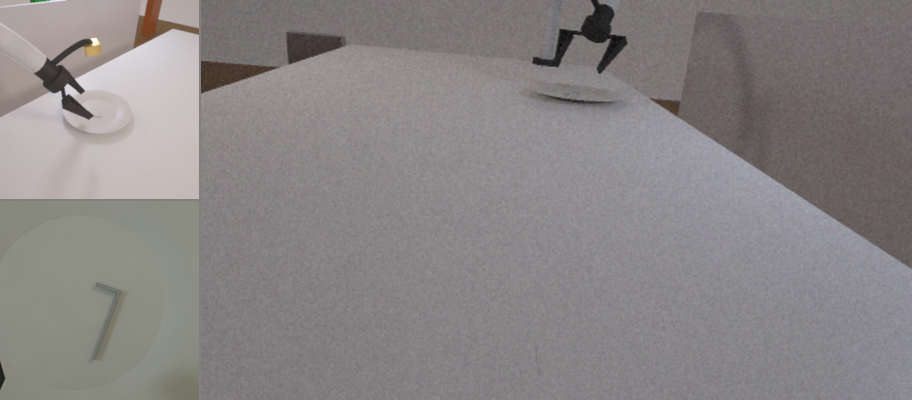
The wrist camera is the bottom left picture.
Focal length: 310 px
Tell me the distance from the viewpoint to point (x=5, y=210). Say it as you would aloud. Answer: Twenty-two centimetres
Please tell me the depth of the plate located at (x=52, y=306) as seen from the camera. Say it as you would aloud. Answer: Twenty-two centimetres
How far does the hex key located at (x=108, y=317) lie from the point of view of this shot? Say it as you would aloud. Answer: Twenty-one centimetres
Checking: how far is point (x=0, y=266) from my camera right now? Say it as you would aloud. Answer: Twenty-two centimetres
